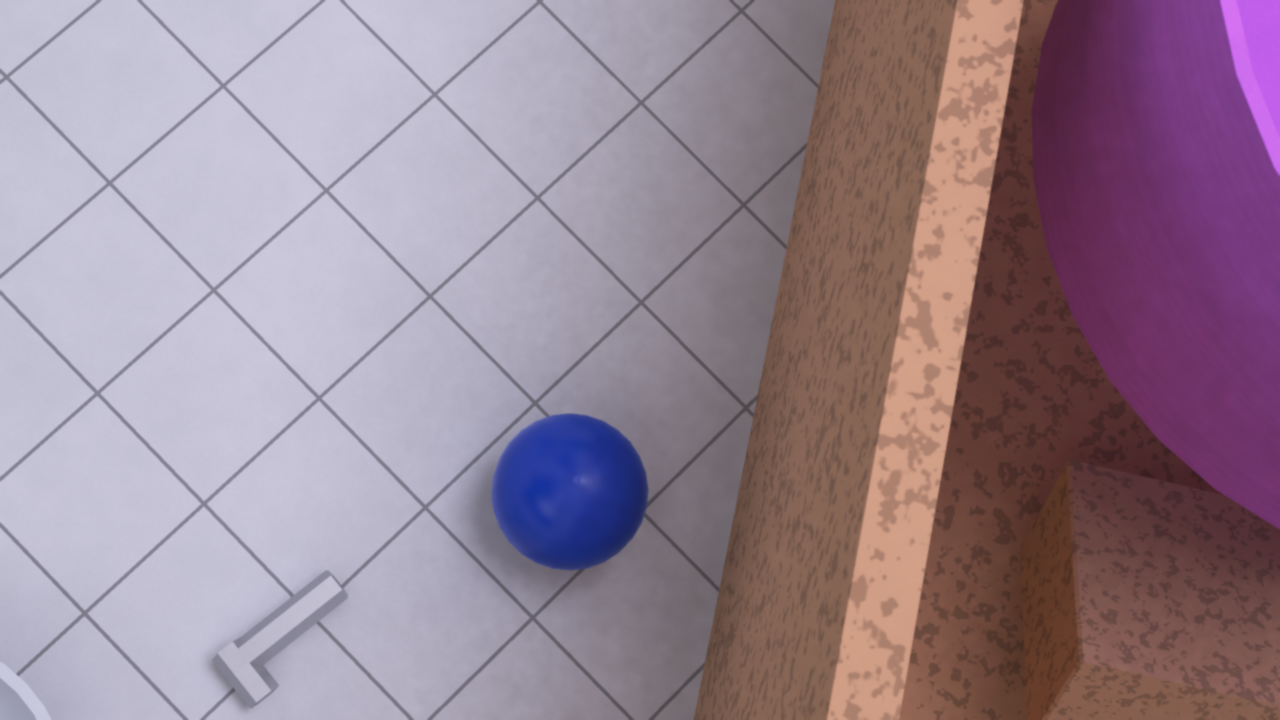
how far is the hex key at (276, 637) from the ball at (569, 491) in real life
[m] approximately 0.085 m
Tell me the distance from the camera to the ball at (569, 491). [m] approximately 0.488 m
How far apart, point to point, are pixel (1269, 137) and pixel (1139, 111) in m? approximately 0.050 m
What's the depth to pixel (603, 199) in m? approximately 0.546 m
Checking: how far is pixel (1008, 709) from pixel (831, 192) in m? approximately 0.147 m
